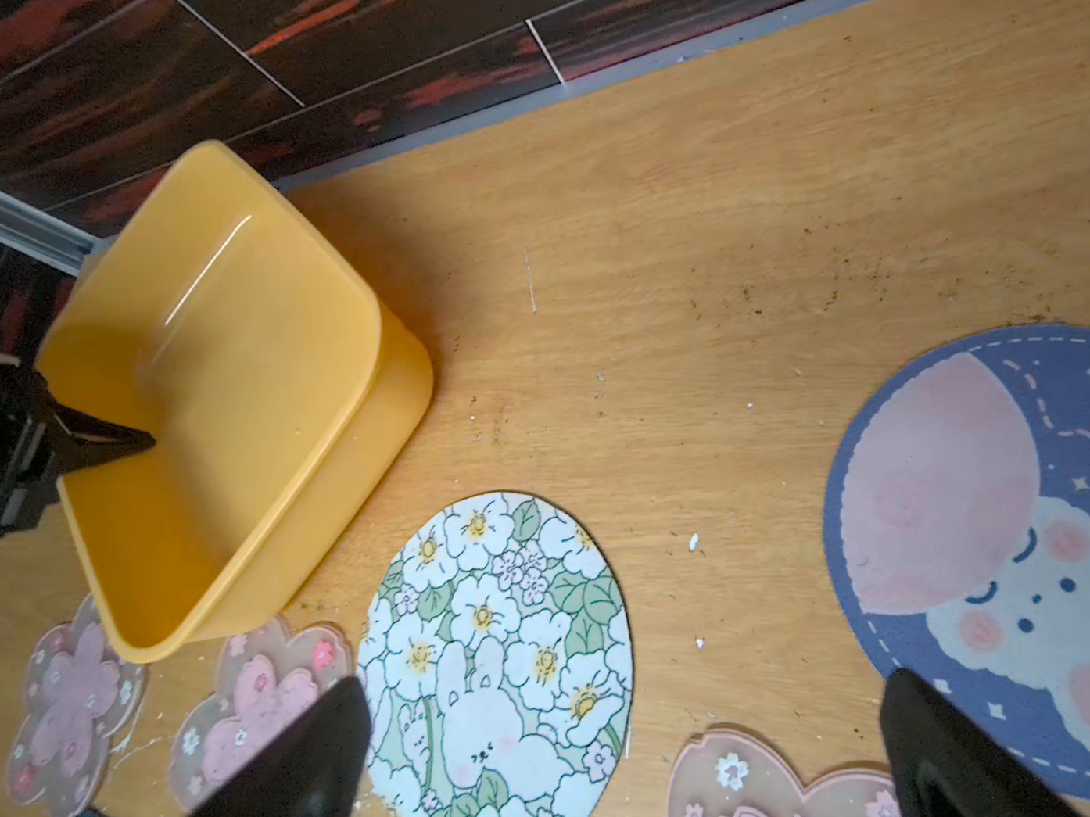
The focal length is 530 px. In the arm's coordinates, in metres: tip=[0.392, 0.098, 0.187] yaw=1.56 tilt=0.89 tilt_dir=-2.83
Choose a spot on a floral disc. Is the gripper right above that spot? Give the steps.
Floral disc: at (495, 668)
Going straight down, the gripper lands at: (743, 654)
Gap right in the picture ≈ -0.136 m
Gap up in the picture ≈ -0.010 m
Picture right, in the arm's axes = (cos(yaw), sin(yaw)) = (cos(1.56), sin(1.56)) = (0.011, 1.000)
Picture up, in the arm's axes = (-sin(yaw), cos(yaw)) = (-1.000, 0.011)
Move = gap right · picture right + gap up · picture up = -0.136 · (0.011, 1.000) + (-0.010) · (-1.000, 0.011) = (0.009, -0.136) m
Goal = tip + move = (0.392, 0.098) + (0.009, -0.136) = (0.401, -0.038) m
Distance to move = √(0.009² + (-0.136)²) = 0.136 m
Lined up (within 0.02 m)? 0.136 ≥ 0.02, so no
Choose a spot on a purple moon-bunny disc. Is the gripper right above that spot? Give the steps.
Purple moon-bunny disc: at (1088, 555)
Going straight down, the gripper lands at: (743, 654)
Gap right in the picture ≈ 0.141 m
Gap up in the picture ≈ 0.039 m
Picture right, in the arm's axes = (cos(yaw), sin(yaw)) = (cos(1.56), sin(1.56)) = (0.011, 1.000)
Picture up, in the arm's axes = (-sin(yaw), cos(yaw)) = (-1.000, 0.011)
Move = gap right · picture right + gap up · picture up = 0.141 · (0.011, 1.000) + 0.039 · (-1.000, 0.011) = (-0.037, 0.141) m
Goal = tip + move = (0.392, 0.098) + (-0.037, 0.141) = (0.355, 0.239) m
Distance to move = √((-0.037)² + 0.141²) = 0.146 m
Lined up (within 0.02 m)? 0.146 ≥ 0.02, so no
